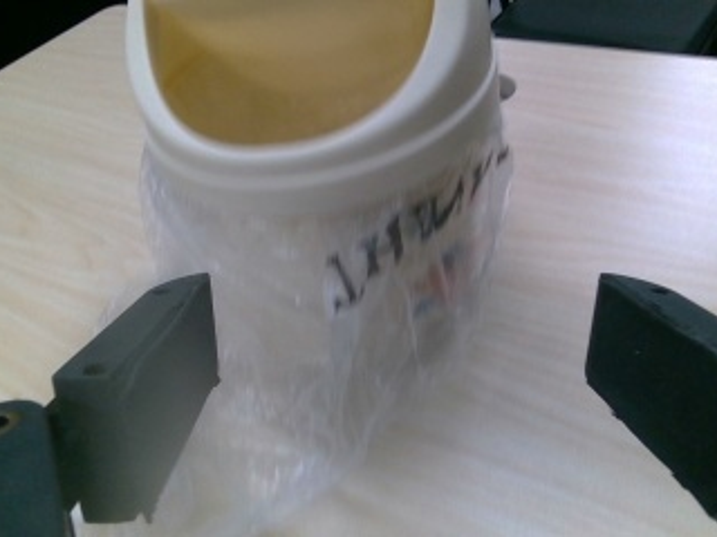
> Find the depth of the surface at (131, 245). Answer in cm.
Looks like 33.6 cm.
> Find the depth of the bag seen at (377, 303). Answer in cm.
Looks like 16.4 cm.
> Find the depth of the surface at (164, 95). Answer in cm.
Looks like 15.7 cm.
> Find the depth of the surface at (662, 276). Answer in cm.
Looks like 26.2 cm.
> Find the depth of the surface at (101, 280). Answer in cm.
Looks like 31.8 cm.
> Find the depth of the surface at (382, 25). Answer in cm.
Looks like 17.4 cm.
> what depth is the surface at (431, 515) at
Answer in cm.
20.2 cm from the camera.
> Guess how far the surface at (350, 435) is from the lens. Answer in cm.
Approximately 22.8 cm.
